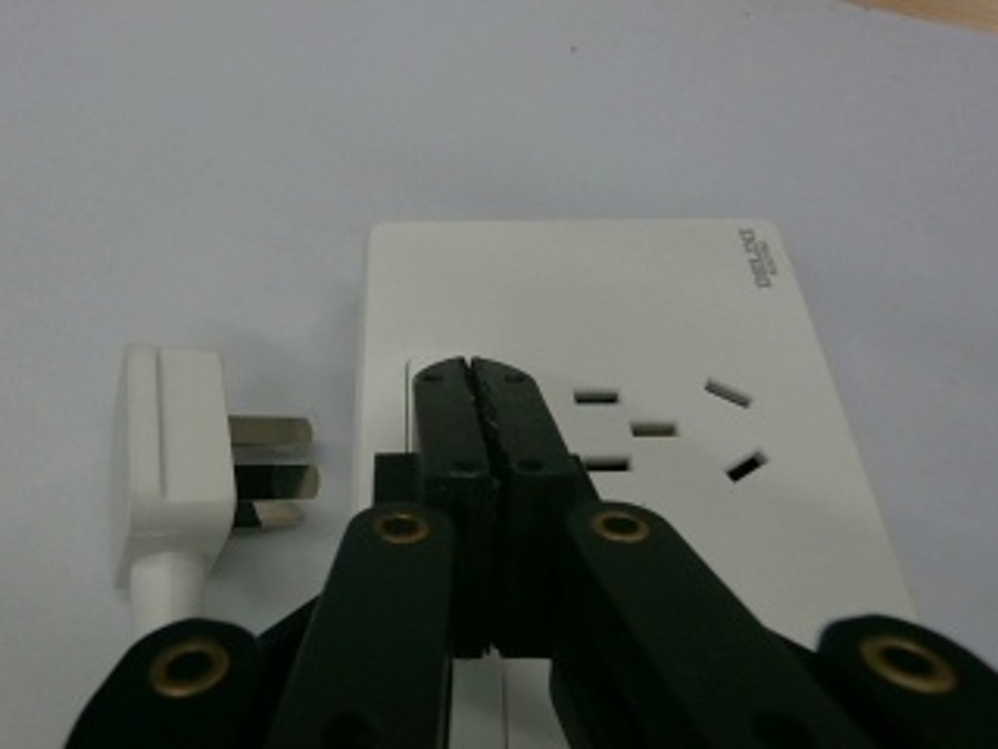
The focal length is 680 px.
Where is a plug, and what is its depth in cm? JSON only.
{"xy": [191, 497], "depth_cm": 10.3}
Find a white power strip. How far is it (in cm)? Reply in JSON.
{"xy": [644, 313], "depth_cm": 12.8}
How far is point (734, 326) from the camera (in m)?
0.13
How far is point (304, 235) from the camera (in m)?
0.17
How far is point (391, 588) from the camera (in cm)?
6.1
